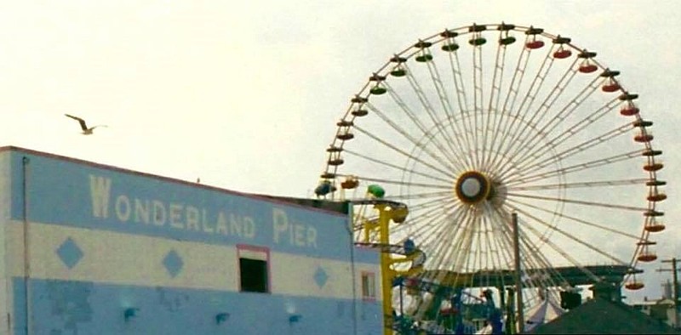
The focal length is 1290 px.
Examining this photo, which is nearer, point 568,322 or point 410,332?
point 568,322

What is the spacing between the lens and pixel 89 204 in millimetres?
28688

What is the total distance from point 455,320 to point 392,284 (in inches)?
563

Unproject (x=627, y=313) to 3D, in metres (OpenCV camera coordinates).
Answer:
(3.67, 1.86, 16.44)

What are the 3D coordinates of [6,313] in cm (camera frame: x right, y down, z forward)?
(-680, 297, 2617)

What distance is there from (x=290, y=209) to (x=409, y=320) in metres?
21.5

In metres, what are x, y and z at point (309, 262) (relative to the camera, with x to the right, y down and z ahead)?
(-0.92, 2.82, 38.22)

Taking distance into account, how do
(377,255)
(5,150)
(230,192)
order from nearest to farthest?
(5,150) < (230,192) < (377,255)

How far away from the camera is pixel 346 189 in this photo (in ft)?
173

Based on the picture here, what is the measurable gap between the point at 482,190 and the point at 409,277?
5489 millimetres

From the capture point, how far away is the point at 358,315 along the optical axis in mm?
41344

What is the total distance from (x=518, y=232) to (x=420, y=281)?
9268 millimetres

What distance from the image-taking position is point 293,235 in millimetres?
37438

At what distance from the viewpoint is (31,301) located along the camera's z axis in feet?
87.2

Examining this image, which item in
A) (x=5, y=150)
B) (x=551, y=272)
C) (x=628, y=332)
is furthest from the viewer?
(x=551, y=272)

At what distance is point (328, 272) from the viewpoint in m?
39.4

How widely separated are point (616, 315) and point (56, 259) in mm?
14781

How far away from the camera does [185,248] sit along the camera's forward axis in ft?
106

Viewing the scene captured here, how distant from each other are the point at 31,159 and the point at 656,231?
30990 millimetres

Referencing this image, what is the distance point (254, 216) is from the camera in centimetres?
3556

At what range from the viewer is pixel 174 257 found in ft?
104

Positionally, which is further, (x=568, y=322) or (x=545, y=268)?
(x=545, y=268)

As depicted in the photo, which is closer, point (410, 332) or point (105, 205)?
point (105, 205)
